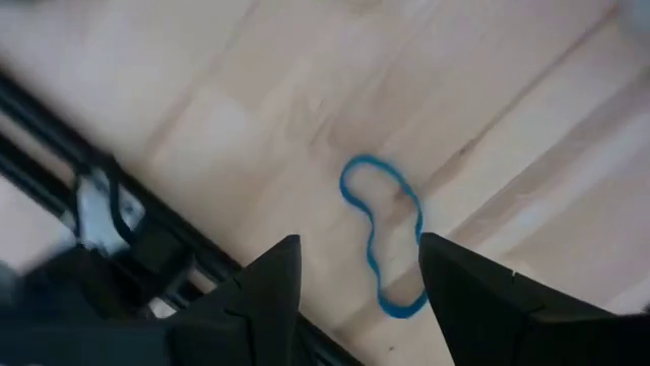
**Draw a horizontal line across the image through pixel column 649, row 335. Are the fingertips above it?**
Yes.

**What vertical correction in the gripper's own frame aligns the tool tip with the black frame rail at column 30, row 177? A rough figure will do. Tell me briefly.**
The gripper should go 33 mm down.

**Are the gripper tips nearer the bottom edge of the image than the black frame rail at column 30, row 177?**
Yes.

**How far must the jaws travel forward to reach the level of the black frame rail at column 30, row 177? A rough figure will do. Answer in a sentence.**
The axial distance from the jaws to the black frame rail at column 30, row 177 is 169 mm.

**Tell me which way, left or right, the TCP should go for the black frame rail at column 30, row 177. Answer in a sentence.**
To grasp the black frame rail at column 30, row 177, the jaws have to slide left.

